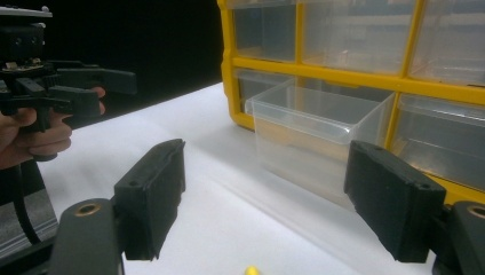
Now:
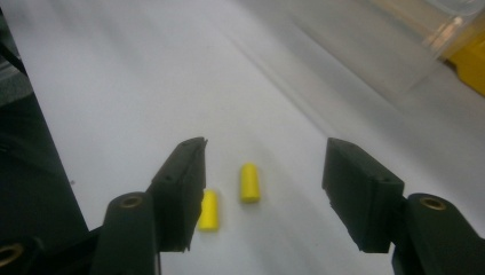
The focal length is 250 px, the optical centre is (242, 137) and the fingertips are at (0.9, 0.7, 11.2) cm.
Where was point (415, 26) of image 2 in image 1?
[340, 157]
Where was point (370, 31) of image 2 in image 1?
[316, 165]
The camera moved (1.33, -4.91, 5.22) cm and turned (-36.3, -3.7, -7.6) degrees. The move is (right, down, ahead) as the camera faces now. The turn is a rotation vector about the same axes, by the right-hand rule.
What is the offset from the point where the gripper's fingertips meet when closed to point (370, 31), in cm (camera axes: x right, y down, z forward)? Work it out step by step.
Same point in image 1: (316, 165)
Lens distortion: small
With the camera's turn undone = (316, 165) rotated by (36.3, 3.7, 7.6) degrees = (352, 6)
Disparity in y = 6 - 31 = -25 px
Pixels from centre = 6 - 137 = -131 px
Depth = (focal length * move down - pixels from centre * move ahead) / disparity = (250 * (-4.91) - (-131) * 5.22) / (-25) = (-1227.5 - (-683.82)) / (-25) = -543.68 / (-25) = 21.7 cm
Right of the camera = (x - centre x) * depth / focal length = (370 - 242) * 21.7 / 250 = 11.1 cm
Down from the camera = (y - centre y) * depth / focal length = (31 - 137) * 21.7 / 250 = -9.2 cm
Offset = (right, down, depth) - fingertips = (11.1, -9.2, 21.7) - (0.9, 0.7, 11.2) = (10.2, -9.9, 10.5) cm
Between the fingers? no
